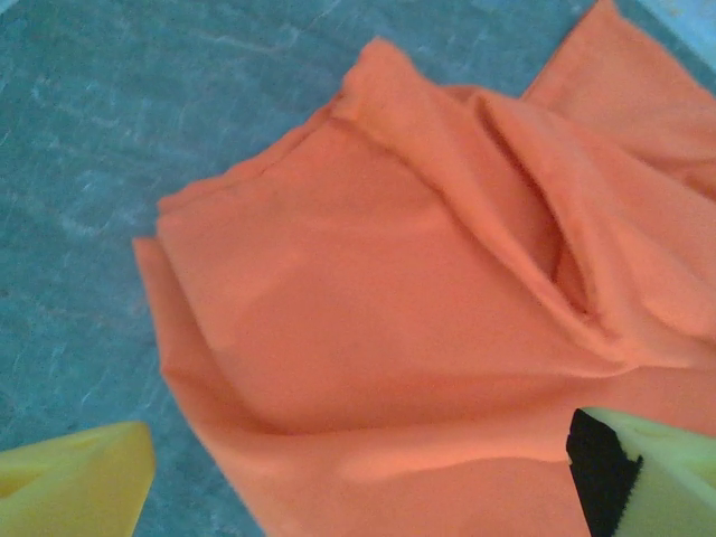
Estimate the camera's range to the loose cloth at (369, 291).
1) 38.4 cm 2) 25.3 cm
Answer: 2
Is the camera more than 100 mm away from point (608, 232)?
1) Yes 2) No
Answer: 1
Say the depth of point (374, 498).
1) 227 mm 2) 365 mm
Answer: 1
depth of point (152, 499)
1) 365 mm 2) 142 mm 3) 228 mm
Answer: 3
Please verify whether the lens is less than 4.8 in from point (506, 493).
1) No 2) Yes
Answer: 1
